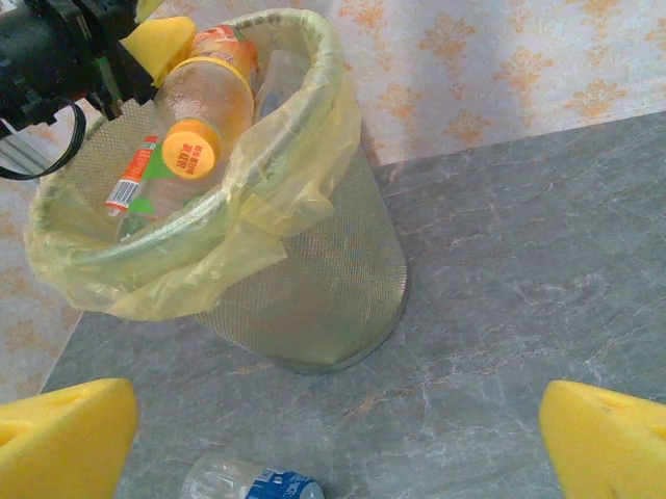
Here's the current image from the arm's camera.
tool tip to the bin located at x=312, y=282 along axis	20.0 cm
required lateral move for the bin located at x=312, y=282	Left
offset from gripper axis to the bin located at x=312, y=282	Left 1.9 cm, then down 8.9 cm
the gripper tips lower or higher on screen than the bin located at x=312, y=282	Lower
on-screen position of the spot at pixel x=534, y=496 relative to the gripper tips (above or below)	Below
